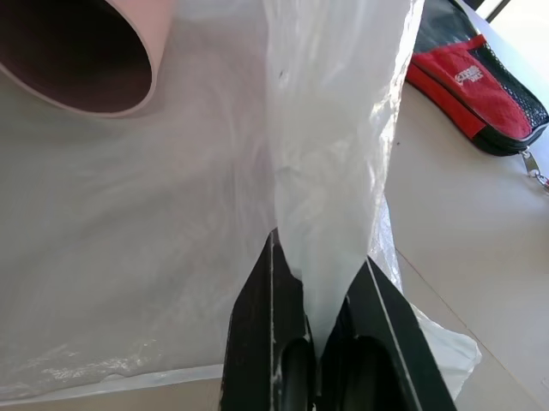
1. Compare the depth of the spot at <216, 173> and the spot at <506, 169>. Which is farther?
the spot at <506, 169>
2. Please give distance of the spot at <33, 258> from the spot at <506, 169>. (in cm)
36.5 centimetres
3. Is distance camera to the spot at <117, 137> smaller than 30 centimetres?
yes
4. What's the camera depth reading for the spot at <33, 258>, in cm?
14.7 centimetres
